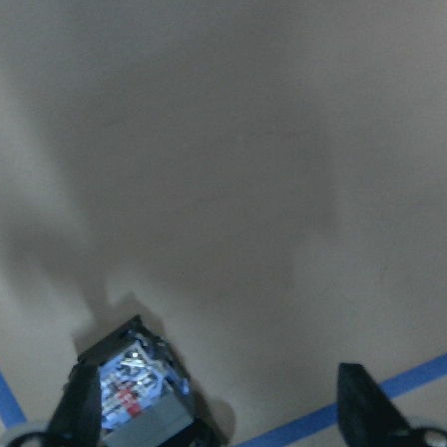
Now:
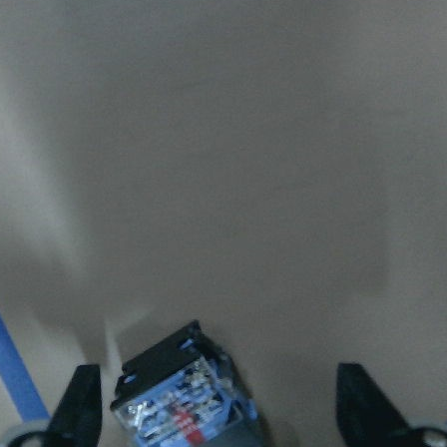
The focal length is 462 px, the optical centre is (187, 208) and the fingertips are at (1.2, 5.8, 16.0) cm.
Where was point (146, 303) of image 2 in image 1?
[95, 303]
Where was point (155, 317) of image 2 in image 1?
[104, 314]
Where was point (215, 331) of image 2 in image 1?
[155, 324]
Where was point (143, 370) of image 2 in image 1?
[91, 358]
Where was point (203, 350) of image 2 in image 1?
[140, 338]
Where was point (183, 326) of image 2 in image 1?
[127, 321]
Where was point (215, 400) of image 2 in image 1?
[149, 378]
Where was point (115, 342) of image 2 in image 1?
[71, 338]
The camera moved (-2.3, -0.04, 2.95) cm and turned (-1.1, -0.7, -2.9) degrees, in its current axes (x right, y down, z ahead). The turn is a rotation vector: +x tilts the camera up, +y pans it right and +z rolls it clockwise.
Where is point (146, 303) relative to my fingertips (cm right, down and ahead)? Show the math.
In image 1: (95, 303)
Lens distortion: small
With the camera's turn undone = (95, 303) rotated by (1.1, 0.7, 2.9) degrees = (97, 289)
Parallax in x = 97 - 146 = -49 px
Pixels from centre = 97 - 187 = -90 px
Depth = (focal length · move right - pixels from centre · move ahead) / parallax = (462 · (-2.3) - (-90) · 2.95) / (-49) = (-1062.6 - (-265.5)) / (-49) = -797.1 / (-49) = 16.3 cm
Right of the camera = (x - centre x) · depth / focal length = (146 - 187) · 16.3 / 462 = -1.4 cm
Down from the camera = (y - centre y) · depth / focal length = (303 - 208) · 16.3 / 462 = 3.4 cm
Offset = (right, down, depth) - fingertips = (-1.4, 3.4, 16.3) - (1.2, 5.8, 16.0) = (-2.6, -2.4, 0.3) cm
Is that point where the fingertips would close? no
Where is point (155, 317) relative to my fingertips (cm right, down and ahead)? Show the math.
In image 1: (104, 314)
Lens distortion: small
With the camera's turn undone = (104, 314) rotated by (1.1, 0.7, 2.9) degrees = (105, 300)
Parallax in x = 105 - 155 = -50 px
Pixels from centre = 105 - 187 = -82 px
Depth = (focal length · move right - pixels from centre · move ahead) / parallax = (462 · (-2.3) - (-82) · 2.95) / (-50) = (-1062.6 - (-241.9)) / (-50) = -820.7 / (-50) = 16.4 cm
Right of the camera = (x - centre x) · depth / focal length = (155 - 187) · 16.4 / 462 = -1.1 cm
Down from the camera = (y - centre y) · depth / focal length = (317 - 208) · 16.4 / 462 = 3.9 cm
Offset = (right, down, depth) - fingertips = (-1.1, 3.9, 16.4) - (1.2, 5.8, 16.0) = (-2.3, -1.9, 0.4) cm
Is that point where the fingertips would close? no
